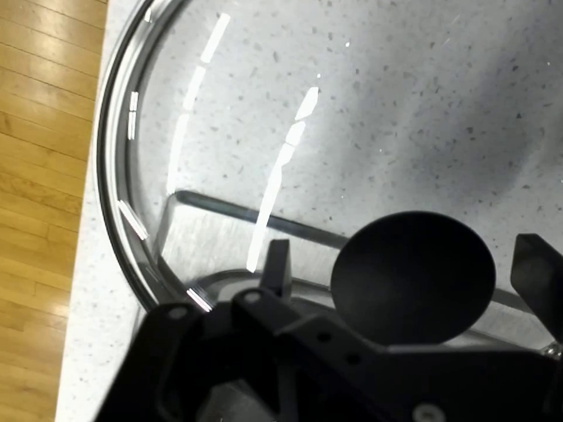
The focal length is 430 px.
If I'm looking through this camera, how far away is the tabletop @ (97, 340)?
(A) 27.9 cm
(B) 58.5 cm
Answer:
A
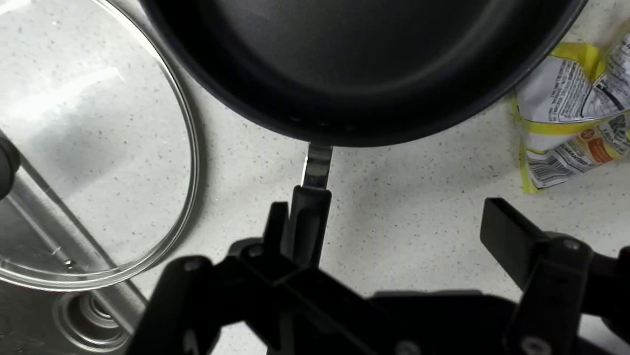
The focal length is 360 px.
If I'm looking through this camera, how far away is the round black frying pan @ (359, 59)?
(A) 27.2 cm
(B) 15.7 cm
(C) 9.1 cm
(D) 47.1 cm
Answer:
A
